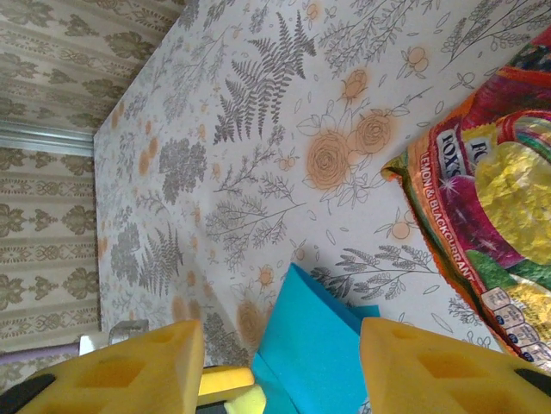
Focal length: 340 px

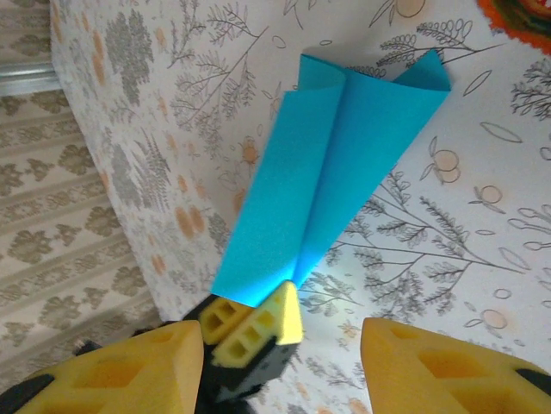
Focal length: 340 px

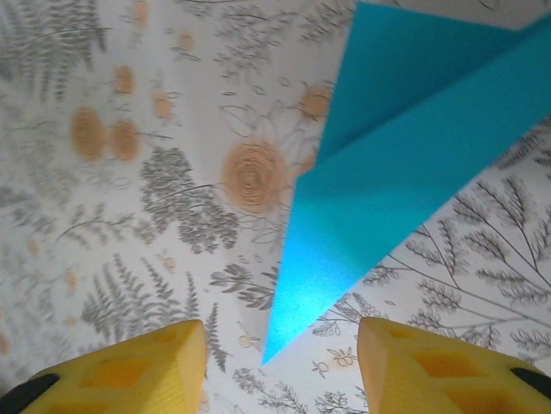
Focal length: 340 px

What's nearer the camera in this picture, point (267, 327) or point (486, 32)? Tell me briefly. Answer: Point (486, 32), I think.
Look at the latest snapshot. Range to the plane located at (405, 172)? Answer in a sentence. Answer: The depth is 130 millimeters.
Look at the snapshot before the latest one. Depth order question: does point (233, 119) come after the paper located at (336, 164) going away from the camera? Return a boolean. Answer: True
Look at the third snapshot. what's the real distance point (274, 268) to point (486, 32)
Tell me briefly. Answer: Approximately 147 millimeters.
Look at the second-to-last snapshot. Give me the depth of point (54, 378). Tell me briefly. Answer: Approximately 62 millimeters.
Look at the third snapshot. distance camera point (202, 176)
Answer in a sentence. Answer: I'd estimate 206 millimeters.
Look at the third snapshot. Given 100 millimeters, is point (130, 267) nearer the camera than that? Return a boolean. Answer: False
